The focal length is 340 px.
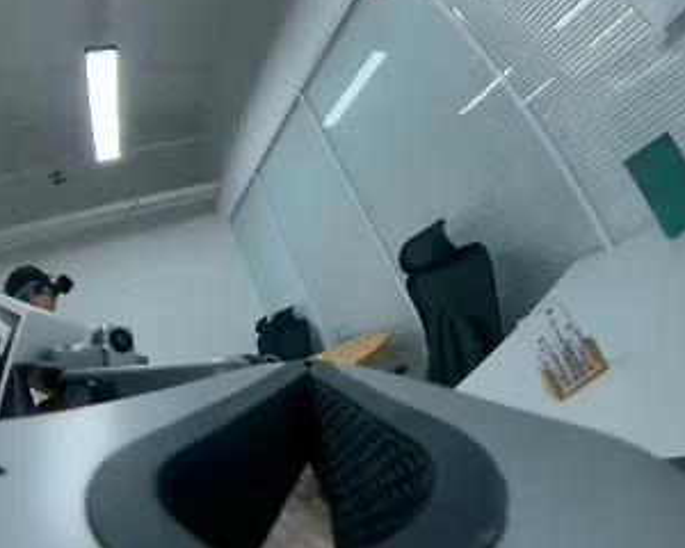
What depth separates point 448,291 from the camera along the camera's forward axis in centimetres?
148.6

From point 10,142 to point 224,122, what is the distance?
2436 millimetres

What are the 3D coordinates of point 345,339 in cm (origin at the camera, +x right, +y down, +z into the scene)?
(2.8, 51.3, 276.4)

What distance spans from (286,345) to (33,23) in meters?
3.646

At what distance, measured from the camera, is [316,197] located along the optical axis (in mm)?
2426

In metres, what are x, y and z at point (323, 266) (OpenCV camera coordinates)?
(-0.149, -0.059, 2.674)

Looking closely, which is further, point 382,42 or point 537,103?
point 382,42

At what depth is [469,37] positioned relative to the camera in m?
1.163

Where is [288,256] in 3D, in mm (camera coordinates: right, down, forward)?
(-476, -146, 3059)

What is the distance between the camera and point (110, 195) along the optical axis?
359.8 cm

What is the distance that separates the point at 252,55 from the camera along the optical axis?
2.421m

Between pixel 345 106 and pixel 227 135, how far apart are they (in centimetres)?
189.7

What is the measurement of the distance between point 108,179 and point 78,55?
4.864ft

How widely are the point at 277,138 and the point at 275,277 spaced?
1.434 meters

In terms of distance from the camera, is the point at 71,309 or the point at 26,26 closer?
the point at 26,26

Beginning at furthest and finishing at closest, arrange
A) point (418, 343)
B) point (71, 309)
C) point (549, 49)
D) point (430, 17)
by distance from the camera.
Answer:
point (71, 309), point (418, 343), point (430, 17), point (549, 49)

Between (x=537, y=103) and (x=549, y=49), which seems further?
(x=537, y=103)

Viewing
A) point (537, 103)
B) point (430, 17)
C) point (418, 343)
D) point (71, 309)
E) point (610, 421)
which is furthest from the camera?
point (71, 309)

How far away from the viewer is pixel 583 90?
0.955 meters

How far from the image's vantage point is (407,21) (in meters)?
1.347

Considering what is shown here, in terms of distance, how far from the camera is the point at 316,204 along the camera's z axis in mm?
2453

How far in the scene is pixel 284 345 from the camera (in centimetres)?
336.7

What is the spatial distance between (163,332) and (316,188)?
2426 mm
